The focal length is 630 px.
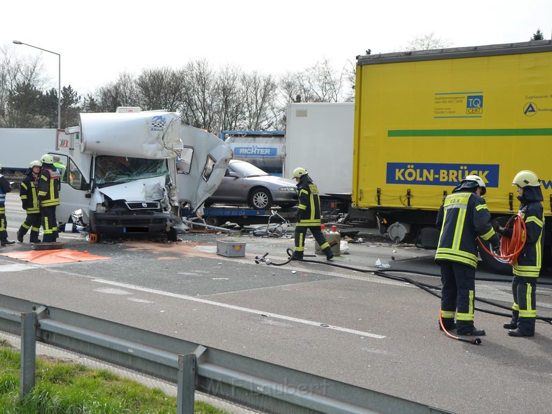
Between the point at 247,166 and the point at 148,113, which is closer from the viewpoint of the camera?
the point at 148,113

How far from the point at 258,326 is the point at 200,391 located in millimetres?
3473

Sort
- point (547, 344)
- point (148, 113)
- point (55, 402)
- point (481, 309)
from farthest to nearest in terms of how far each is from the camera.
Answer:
1. point (148, 113)
2. point (481, 309)
3. point (547, 344)
4. point (55, 402)

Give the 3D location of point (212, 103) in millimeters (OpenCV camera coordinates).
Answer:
(-5564, -9022, 54720)

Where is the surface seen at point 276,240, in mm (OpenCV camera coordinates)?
(22, 805, 15212)

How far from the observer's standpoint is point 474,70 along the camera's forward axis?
35.6ft

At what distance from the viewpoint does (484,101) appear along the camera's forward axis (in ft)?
35.3

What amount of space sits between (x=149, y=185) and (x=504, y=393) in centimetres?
1025

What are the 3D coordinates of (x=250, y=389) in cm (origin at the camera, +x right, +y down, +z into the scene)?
(-12, 87, 300)

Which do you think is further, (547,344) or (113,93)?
(113,93)

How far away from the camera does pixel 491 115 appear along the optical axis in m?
10.7

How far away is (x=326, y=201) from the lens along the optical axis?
16.3 m

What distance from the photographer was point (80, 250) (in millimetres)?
12549

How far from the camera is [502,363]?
568cm

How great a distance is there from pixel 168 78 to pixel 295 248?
150 ft

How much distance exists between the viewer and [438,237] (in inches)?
448

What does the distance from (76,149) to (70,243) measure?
2174mm

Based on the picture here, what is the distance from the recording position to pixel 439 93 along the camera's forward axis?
36.6 ft

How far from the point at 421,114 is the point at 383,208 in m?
1.93

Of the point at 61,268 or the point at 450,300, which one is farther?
the point at 61,268

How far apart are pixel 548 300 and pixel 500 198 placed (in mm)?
2517

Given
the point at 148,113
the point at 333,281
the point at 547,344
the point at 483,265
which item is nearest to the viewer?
the point at 547,344

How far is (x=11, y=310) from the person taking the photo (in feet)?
13.6
